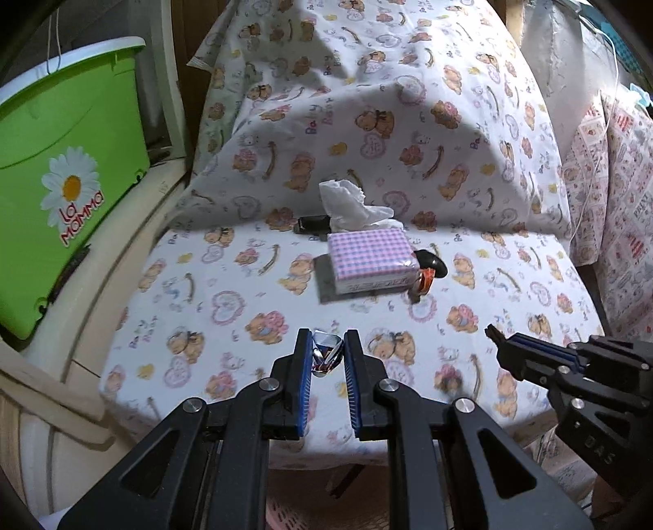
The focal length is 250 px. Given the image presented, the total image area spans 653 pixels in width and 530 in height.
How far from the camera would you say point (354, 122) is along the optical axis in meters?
0.204

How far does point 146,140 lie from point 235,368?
0.498 meters

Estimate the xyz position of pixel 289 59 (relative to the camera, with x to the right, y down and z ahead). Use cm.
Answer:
(-4.9, -29.4, 25.2)

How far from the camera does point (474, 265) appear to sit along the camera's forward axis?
23.9 cm

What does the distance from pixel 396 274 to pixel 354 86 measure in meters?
0.198

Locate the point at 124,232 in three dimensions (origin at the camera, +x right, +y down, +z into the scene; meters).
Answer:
(-0.284, -0.056, 0.268)

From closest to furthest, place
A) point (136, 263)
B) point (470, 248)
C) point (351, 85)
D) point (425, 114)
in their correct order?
point (425, 114) < point (351, 85) < point (470, 248) < point (136, 263)

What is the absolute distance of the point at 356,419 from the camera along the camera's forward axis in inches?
2.64

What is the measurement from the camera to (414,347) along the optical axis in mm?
182

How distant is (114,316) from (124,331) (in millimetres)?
114

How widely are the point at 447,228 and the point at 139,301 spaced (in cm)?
36.1

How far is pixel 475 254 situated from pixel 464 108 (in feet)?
0.537

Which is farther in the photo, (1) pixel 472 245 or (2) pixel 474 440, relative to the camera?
(1) pixel 472 245

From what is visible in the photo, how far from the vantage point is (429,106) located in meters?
0.185

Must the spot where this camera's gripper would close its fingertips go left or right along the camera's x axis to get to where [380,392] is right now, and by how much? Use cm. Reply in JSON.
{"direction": "right", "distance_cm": 1.8}

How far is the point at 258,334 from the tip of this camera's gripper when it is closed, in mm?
82

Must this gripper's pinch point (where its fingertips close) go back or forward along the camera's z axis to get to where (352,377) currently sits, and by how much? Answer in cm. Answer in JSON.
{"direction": "back", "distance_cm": 4.5}

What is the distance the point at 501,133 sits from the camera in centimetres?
20.7

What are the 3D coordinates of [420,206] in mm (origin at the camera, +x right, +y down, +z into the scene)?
(110, -76, 269)

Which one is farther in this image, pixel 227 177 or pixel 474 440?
pixel 227 177

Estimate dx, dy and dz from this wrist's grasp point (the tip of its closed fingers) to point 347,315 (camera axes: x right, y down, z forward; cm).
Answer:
(1.9, 0.1, 7.3)

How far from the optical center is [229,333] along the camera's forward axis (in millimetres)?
190

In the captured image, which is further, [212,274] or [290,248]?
[290,248]

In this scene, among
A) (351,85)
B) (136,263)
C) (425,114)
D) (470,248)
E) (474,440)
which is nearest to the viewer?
(474,440)

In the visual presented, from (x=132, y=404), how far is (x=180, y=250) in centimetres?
17.7

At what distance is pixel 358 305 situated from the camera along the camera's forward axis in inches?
8.24

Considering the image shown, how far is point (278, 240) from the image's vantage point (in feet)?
0.866
